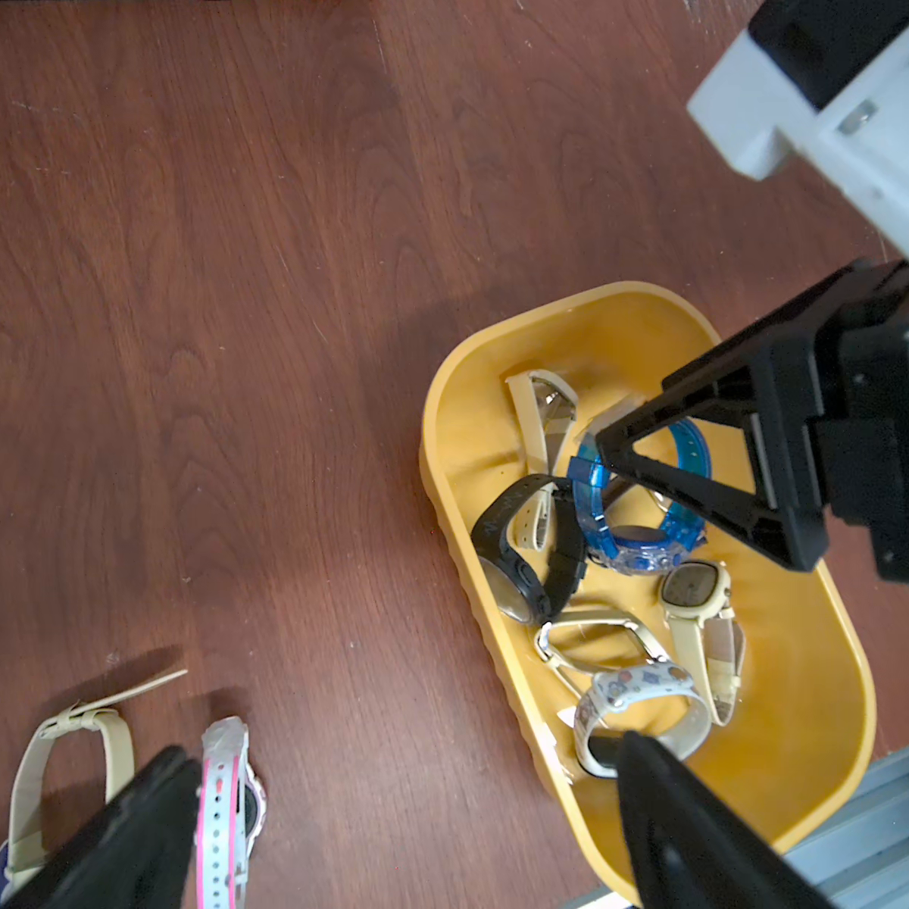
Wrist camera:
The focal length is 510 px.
How far should you strafe to line up with the watch at pixel x=533, y=601? Report lengths in cm. Tell me briefly. Answer: From here, 5.9 cm right.
How much reach is still needed along the approach axis to get level with the watch at pixel x=533, y=601? Report lengths in cm. Tell me briefly. Answer: Looks like 13.6 cm.
